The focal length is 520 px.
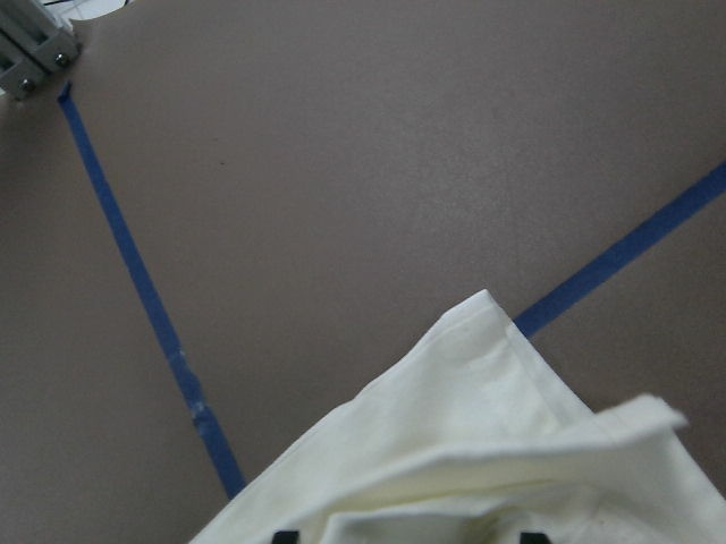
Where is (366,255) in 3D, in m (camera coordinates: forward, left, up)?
(0.256, -0.001, 0.007)

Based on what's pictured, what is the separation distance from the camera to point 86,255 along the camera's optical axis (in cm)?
31.6

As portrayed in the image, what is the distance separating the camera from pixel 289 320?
0.833 feet

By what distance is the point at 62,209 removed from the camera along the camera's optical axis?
0.342m

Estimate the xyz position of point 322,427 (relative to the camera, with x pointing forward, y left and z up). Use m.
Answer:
(0.223, 0.018, -0.067)

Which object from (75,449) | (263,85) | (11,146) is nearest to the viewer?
(75,449)

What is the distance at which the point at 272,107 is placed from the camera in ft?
1.055

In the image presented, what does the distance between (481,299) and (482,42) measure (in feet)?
0.508

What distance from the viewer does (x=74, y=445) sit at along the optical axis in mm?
261

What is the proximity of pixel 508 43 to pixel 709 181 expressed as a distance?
127 mm

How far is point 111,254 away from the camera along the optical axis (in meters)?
0.310

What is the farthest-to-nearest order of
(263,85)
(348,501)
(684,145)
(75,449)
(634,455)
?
1. (263,85)
2. (75,449)
3. (684,145)
4. (348,501)
5. (634,455)

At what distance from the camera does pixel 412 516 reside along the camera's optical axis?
0.193 metres

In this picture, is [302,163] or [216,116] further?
[216,116]

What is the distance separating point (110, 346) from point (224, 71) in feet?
0.628

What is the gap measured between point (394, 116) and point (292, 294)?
0.373 feet

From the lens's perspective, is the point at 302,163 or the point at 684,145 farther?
the point at 302,163

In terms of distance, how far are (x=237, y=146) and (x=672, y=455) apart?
0.266m

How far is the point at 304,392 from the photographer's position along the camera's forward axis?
0.236 meters

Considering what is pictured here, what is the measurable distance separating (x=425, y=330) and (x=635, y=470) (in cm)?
9.4

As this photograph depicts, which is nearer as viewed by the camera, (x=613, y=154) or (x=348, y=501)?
(x=348, y=501)

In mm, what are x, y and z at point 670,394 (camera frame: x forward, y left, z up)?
(191, -112, -45)

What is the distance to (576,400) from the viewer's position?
194 millimetres
